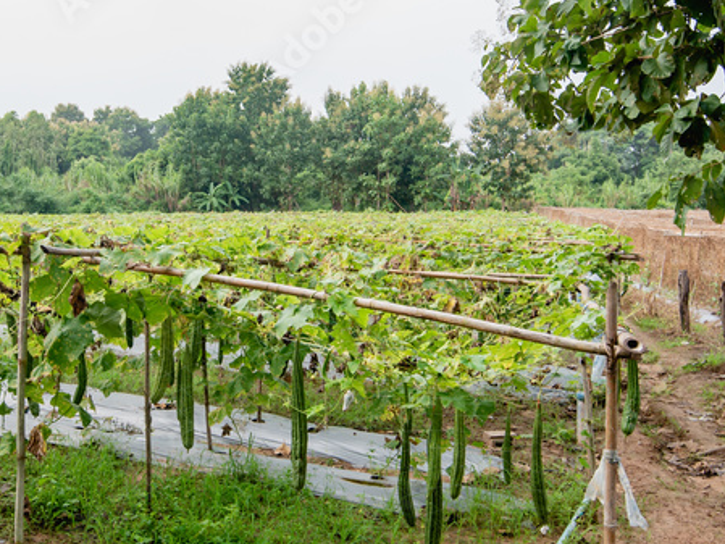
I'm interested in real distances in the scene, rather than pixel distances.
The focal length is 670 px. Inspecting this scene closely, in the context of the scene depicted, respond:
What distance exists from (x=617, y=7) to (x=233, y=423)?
15.2 ft

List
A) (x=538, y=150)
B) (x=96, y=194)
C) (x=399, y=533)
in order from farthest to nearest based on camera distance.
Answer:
1. (x=538, y=150)
2. (x=96, y=194)
3. (x=399, y=533)

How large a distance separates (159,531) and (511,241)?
21.8 ft

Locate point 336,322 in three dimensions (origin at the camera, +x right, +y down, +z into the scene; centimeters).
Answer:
(-17, 26, 357)

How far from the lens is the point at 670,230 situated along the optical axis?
2224 cm

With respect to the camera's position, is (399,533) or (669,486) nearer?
(399,533)

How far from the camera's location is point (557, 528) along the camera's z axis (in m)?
5.47

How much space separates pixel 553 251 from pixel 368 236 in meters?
2.91

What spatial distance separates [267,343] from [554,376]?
238 inches

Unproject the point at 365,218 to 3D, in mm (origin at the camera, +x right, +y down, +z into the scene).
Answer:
(-108, -1465, 18422)

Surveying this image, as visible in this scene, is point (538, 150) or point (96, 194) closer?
point (96, 194)

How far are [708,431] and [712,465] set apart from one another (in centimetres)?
119

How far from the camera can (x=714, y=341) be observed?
13.4m

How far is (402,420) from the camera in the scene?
436 cm

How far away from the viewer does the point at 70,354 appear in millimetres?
3401

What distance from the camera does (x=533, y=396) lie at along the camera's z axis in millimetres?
9010

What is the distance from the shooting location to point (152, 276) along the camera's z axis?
396 cm

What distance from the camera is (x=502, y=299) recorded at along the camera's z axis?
7501 millimetres

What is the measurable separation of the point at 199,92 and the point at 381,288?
41.2 m

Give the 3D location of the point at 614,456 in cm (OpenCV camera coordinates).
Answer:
(95, 72, 289)

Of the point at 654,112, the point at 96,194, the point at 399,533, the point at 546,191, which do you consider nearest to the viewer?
the point at 399,533

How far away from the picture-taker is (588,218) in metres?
28.7

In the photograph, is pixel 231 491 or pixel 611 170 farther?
pixel 611 170
